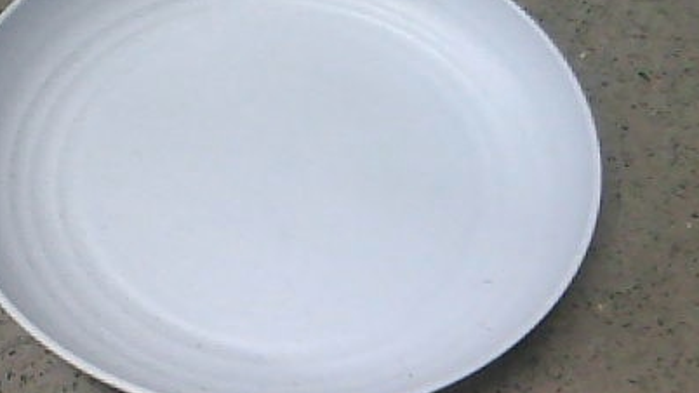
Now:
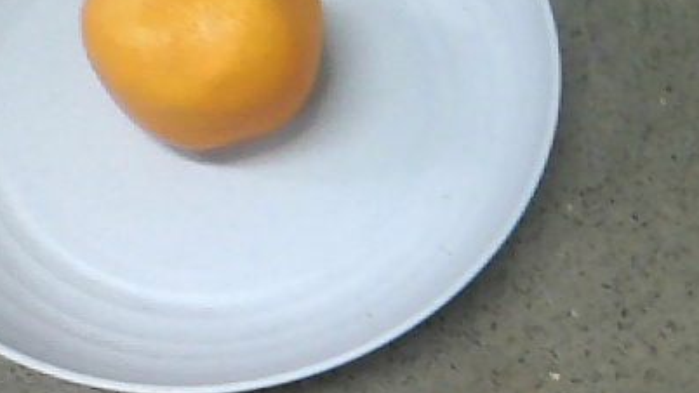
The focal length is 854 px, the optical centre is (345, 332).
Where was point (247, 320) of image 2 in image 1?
[294, 370]
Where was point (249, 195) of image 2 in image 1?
[306, 260]
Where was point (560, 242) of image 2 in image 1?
[592, 337]
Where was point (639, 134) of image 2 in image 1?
[667, 252]
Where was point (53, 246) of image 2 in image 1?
[118, 282]
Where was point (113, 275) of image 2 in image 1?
[172, 315]
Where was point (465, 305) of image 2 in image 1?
[499, 382]
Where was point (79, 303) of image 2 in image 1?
[137, 335]
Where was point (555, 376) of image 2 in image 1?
out of view
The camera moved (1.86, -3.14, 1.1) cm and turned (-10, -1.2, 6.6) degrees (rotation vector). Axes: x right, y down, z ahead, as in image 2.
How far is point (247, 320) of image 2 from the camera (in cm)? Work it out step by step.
Match in image 1: (294, 370)
Lens distortion: small
Without the rotation = (294, 370) rotated by (10, 1.2, -6.6) degrees = (308, 225)
Disparity in y = 225 − 320 = -95 px
Pixels from centre = 225 − 332 = -107 px
Depth = (focal length × move down − pixels from centre × move ahead) ÷ disparity = (854 × (-3.14) − (-107) × 1.1) ÷ (-95) = (-2681.56 − (-117.7)) ÷ (-95) = -2563.86 ÷ (-95) = 27.0 cm
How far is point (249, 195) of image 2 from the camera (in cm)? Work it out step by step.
Match in image 1: (306, 260)
Lens distortion: small
Without the rotation = (306, 260) rotated by (10, 1.2, -6.6) degrees = (306, 111)
Disparity in y = 111 − 195 = -84 px
Pixels from centre = 111 − 332 = -221 px
Depth = (focal length × move down − pixels from centre × move ahead) ÷ disparity = (854 × (-3.14) − (-221) × 1.1) ÷ (-84) = (-2681.56 − (-243.1)) ÷ (-84) = -2438.46 ÷ (-84) = 29.0 cm
